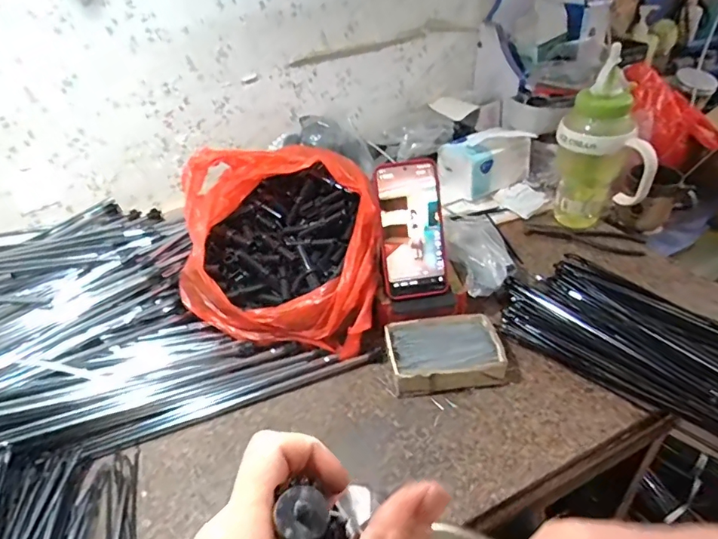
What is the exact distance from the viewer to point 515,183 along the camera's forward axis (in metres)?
0.878

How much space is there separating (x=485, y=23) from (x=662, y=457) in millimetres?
1070

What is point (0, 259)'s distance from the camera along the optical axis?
2.242ft

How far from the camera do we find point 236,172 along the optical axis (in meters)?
0.647

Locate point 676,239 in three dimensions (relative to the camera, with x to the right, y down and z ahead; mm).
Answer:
(571, -53, 859)

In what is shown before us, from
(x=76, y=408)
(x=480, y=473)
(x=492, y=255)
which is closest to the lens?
(x=480, y=473)

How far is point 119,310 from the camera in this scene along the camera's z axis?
0.624 m

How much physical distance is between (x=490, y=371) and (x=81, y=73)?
0.686 m

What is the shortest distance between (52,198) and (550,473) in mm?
790

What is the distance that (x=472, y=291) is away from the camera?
626mm

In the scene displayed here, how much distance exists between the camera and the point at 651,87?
0.906 metres

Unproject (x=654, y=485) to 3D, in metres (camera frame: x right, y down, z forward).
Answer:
(0.688, 0.501, 1.114)

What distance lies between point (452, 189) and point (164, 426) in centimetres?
59.9

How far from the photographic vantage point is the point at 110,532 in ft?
1.471

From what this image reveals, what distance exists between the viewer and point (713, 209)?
3.247 feet

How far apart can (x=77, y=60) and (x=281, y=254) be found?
1.329 ft

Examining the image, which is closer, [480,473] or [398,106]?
[480,473]

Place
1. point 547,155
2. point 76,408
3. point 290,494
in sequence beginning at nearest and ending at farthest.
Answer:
point 290,494
point 76,408
point 547,155

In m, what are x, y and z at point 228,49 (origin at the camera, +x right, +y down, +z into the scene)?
(-0.207, -0.348, 0.757)

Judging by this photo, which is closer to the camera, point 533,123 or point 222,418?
point 222,418

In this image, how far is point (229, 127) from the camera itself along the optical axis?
0.824 metres

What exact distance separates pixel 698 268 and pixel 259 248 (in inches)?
33.46

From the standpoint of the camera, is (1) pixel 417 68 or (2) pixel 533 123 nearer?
(2) pixel 533 123
